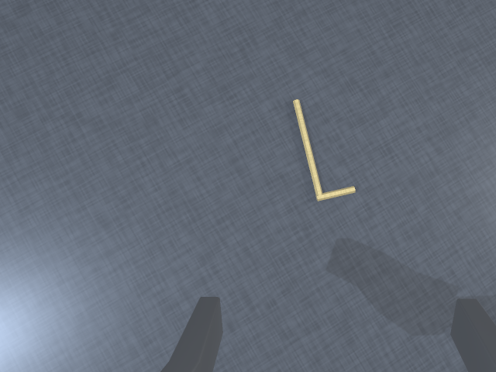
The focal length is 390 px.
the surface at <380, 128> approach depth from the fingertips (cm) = 11.5
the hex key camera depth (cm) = 21.9
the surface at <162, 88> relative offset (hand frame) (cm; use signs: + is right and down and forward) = -9.1, -6.2, +11.3
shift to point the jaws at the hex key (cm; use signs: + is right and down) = -0.7, -2.5
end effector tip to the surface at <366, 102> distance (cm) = 13.6
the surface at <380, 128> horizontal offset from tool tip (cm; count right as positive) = +3.3
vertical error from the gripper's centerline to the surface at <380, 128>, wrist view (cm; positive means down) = -3.9
